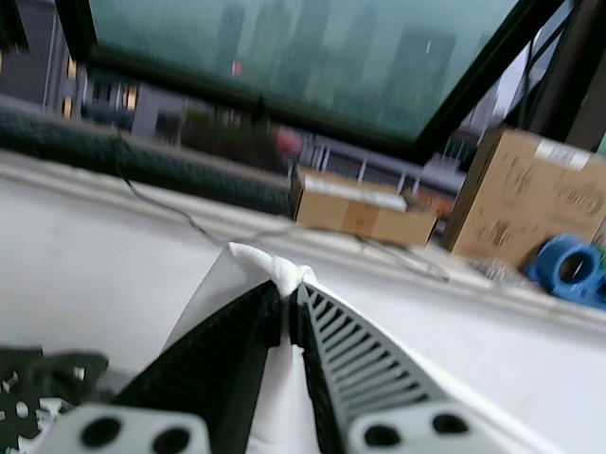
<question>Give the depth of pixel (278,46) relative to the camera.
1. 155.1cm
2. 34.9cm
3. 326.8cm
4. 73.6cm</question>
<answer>4</answer>
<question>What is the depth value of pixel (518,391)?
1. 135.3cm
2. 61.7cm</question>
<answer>2</answer>
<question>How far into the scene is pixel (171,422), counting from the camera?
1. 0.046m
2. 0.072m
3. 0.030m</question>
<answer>2</answer>
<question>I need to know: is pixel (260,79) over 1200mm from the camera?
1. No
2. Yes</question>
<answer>1</answer>
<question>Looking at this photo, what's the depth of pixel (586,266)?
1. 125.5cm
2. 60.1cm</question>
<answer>2</answer>
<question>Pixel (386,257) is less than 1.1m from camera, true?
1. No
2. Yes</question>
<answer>2</answer>
